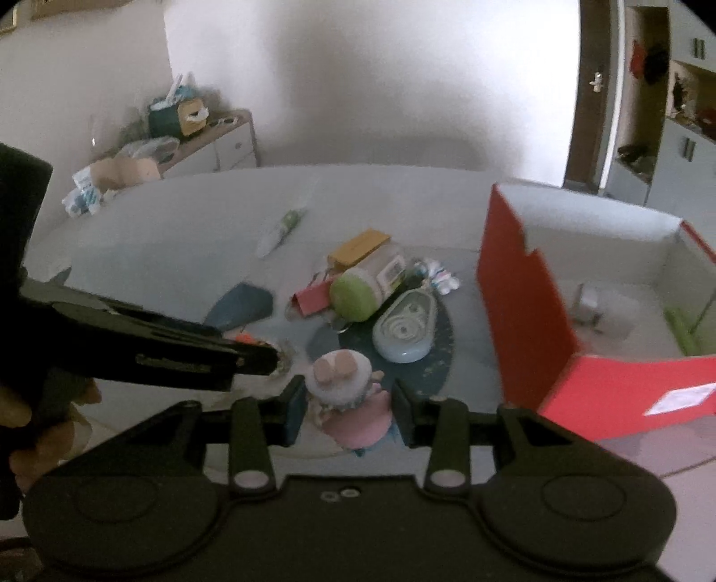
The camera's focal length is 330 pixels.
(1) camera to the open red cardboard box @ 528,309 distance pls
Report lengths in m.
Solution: about 0.198 metres
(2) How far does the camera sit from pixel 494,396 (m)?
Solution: about 0.236 metres
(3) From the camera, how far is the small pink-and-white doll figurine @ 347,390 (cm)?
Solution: about 12.2 centimetres
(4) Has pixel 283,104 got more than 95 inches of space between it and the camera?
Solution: no
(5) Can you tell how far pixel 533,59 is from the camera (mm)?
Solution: about 774 millimetres
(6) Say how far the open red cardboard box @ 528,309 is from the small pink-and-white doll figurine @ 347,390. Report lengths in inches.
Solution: about 5.7 inches
